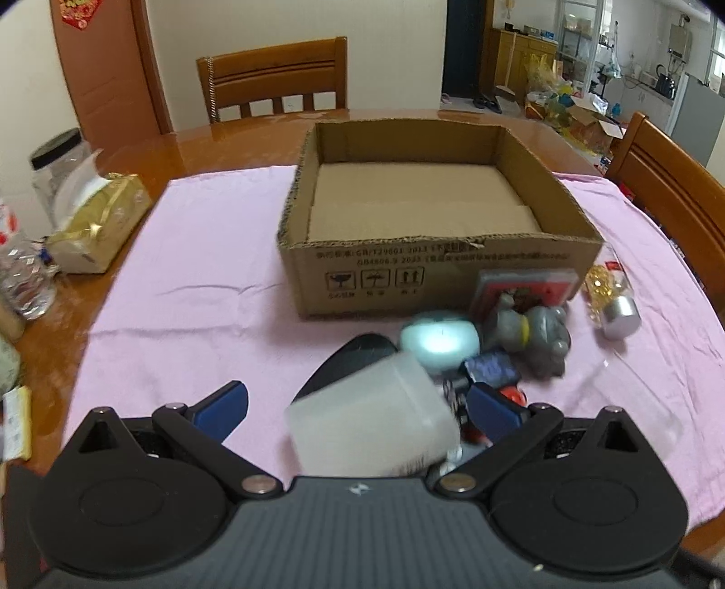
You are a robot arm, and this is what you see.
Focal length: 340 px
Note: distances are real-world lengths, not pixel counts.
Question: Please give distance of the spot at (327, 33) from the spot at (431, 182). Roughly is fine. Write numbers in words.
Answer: One hundred eighty centimetres.

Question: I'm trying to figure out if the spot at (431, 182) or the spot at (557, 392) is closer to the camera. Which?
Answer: The spot at (557, 392).

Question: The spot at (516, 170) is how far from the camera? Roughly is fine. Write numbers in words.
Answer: Thirty-five centimetres.

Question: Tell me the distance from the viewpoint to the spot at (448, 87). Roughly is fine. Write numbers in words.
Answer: Three hundred eleven centimetres.

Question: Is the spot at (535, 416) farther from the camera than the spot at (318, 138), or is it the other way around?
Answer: The spot at (318, 138).

